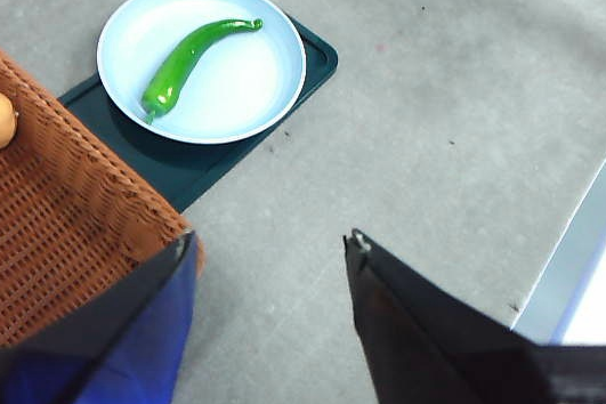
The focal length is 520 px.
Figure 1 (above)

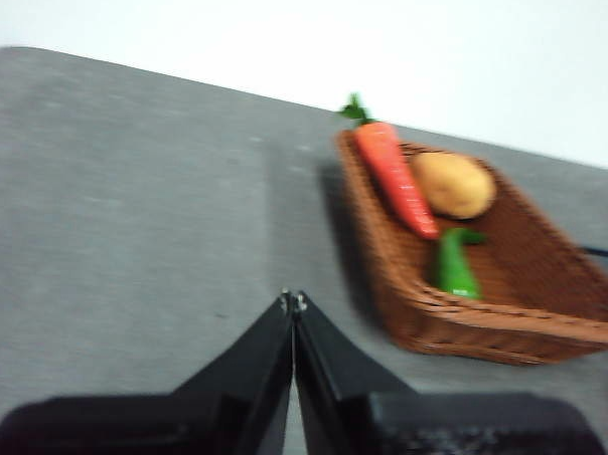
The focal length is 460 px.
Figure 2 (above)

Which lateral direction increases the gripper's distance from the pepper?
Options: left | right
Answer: left
